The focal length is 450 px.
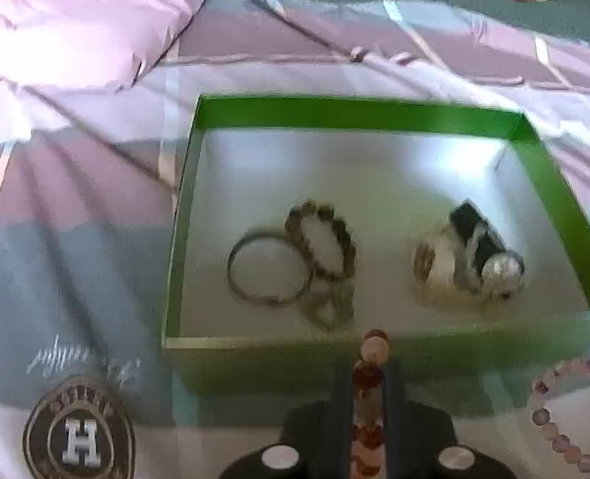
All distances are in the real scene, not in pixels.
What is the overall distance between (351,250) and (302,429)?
0.789ft

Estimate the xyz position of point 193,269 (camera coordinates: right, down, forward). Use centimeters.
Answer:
(-7.2, 2.1, 31.4)

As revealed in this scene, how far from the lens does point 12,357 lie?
0.265 metres

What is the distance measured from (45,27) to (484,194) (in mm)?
479

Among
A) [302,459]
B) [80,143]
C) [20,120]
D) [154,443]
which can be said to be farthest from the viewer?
[20,120]

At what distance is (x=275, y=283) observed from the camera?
0.312 meters

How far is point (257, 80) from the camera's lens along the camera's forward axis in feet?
1.577

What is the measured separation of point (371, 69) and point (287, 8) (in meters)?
0.166

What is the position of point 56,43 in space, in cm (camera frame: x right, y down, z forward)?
(-26.0, -20.5, 39.8)

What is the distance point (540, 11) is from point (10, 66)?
94.6cm

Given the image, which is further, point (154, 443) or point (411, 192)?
point (411, 192)

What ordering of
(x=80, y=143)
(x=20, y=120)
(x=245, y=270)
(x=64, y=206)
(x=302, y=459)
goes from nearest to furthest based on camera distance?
(x=302, y=459)
(x=245, y=270)
(x=64, y=206)
(x=80, y=143)
(x=20, y=120)

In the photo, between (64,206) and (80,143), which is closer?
(64,206)

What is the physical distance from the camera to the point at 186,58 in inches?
20.11

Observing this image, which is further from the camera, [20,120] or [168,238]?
[20,120]

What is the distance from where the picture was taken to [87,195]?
13.90 inches

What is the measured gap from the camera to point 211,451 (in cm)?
23.9

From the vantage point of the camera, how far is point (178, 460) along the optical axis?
0.234m

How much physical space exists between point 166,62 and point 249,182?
243 millimetres

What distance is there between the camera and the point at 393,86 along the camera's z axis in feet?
1.582

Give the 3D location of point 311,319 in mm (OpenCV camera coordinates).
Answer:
(10, 53, 295)

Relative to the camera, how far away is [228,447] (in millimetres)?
241

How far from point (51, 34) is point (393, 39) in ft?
1.436
